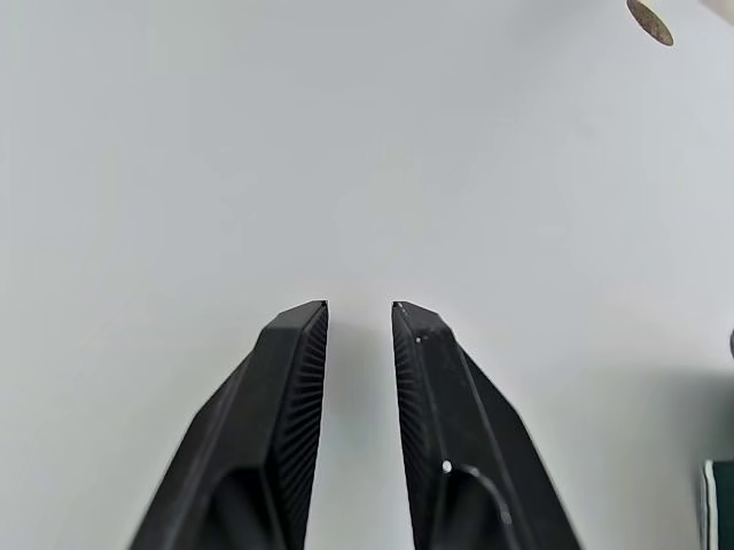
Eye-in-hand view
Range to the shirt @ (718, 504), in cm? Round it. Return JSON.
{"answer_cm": 12}
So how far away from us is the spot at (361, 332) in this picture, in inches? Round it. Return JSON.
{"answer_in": 4}
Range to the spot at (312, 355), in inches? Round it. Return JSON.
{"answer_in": 3}
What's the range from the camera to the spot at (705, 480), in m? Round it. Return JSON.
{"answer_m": 0.12}
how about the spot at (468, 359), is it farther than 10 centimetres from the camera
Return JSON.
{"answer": false}
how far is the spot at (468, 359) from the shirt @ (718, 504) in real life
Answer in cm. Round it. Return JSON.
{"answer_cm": 13}
